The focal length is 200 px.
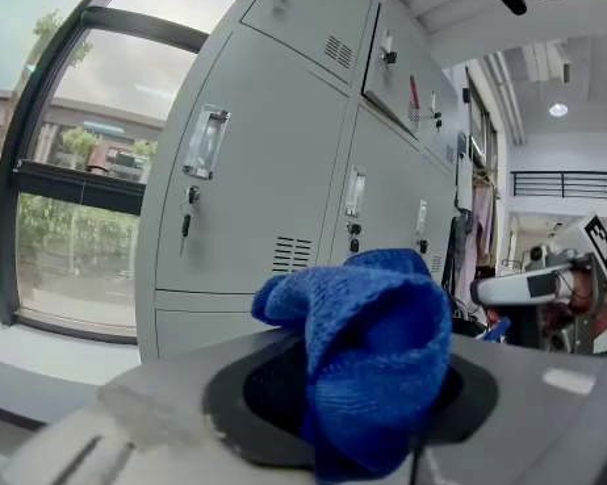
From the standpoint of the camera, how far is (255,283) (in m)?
0.33

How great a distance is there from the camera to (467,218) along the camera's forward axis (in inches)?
42.89

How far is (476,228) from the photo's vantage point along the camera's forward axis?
3.489 ft

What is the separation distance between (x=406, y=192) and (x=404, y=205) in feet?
0.13

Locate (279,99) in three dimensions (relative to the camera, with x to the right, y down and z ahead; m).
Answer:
(-0.050, -0.241, 0.290)

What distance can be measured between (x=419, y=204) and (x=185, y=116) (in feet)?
1.98

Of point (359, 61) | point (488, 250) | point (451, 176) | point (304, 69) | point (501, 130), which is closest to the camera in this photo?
point (304, 69)

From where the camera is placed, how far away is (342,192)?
1.256ft

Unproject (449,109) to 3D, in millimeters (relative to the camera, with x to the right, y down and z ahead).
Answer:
(591, -550, 568)

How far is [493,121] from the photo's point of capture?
267.6 cm

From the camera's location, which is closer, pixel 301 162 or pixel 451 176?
pixel 301 162

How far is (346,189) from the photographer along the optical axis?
0.39 meters

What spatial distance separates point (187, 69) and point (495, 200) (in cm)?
171.5

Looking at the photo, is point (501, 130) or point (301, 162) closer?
point (301, 162)

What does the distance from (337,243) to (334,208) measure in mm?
73

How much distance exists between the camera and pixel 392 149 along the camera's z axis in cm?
43.3

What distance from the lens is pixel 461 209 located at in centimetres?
108.2

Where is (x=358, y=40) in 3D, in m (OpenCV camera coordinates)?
(0.111, -0.494, 0.328)

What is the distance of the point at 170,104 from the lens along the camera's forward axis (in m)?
0.23

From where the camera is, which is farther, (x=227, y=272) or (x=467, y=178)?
(x=467, y=178)

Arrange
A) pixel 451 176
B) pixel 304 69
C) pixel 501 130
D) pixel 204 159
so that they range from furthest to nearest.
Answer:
pixel 501 130 → pixel 451 176 → pixel 304 69 → pixel 204 159

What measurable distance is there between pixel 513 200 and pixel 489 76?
9.811 feet

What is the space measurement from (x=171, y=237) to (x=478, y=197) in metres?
1.63
